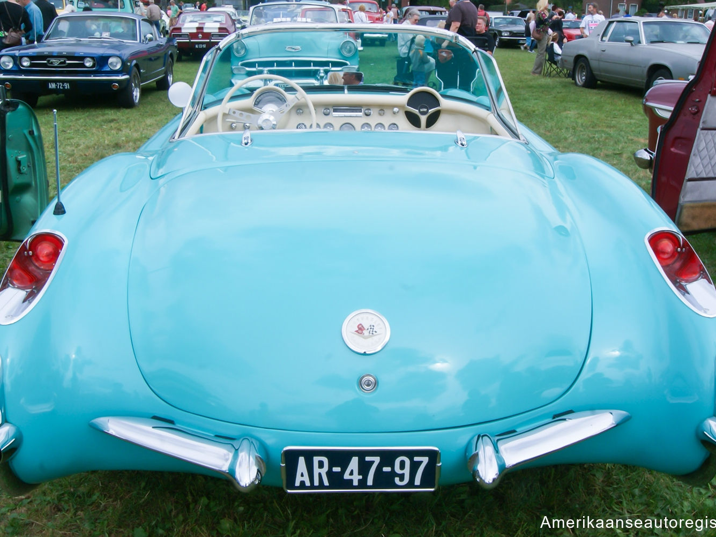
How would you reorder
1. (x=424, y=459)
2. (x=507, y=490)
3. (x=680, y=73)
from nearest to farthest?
(x=424, y=459), (x=507, y=490), (x=680, y=73)

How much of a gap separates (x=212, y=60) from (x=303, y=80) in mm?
654

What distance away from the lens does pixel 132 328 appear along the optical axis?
1.75m

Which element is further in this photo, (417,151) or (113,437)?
(417,151)

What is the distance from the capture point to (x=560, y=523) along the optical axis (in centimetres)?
213

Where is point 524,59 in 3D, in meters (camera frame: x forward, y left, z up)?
(20.55, -5.15, 6.47)

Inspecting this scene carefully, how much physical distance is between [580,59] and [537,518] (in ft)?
41.2

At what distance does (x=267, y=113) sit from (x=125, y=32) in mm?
8510

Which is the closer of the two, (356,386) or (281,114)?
(356,386)

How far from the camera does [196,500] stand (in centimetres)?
222

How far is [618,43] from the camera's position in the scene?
38.9 feet

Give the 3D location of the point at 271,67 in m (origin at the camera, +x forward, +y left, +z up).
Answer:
(4.07, 0.53, 1.23)

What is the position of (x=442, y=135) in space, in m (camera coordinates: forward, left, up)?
(2.73, -0.35, 0.54)

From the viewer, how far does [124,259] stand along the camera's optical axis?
1.91m

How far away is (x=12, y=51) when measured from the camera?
9.25m

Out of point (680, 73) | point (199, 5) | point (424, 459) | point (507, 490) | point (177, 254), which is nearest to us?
point (424, 459)

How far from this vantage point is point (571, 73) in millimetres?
13638

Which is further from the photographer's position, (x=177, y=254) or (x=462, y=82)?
(x=462, y=82)

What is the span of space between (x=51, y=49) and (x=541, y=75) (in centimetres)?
1047

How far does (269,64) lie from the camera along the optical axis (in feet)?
13.7

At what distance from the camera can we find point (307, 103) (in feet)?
9.88

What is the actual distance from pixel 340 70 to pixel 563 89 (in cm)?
1004

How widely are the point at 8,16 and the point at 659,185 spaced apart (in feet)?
31.3
